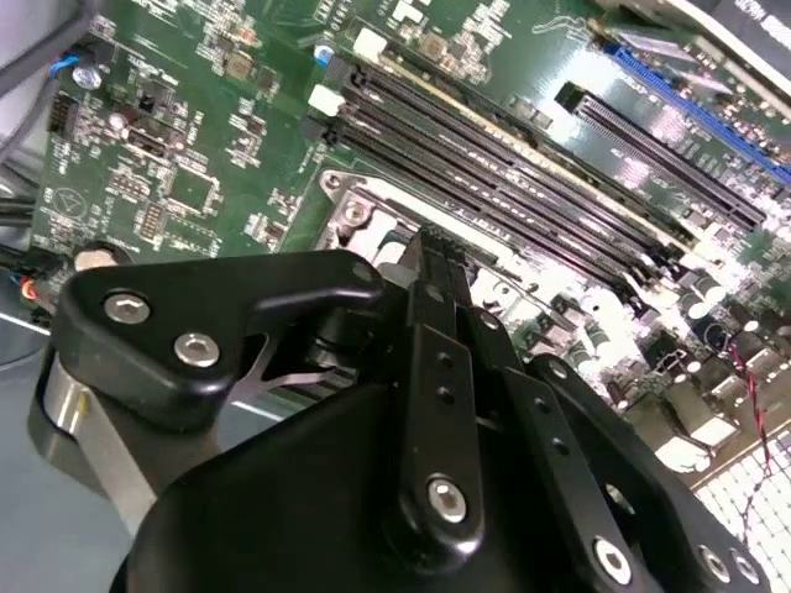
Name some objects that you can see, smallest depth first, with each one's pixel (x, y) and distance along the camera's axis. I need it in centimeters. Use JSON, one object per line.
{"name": "black memory slot", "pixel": [370, 84], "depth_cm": 15.8}
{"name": "green circuit board", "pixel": [239, 78], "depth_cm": 16.2}
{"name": "black memory slot", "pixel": [700, 185], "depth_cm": 17.4}
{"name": "black memory slot", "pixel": [409, 171], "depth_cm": 17.8}
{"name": "black memory slot", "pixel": [540, 189], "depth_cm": 18.2}
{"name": "black memory slot", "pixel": [506, 195], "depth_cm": 18.3}
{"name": "red and black wire", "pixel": [740, 366], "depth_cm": 20.1}

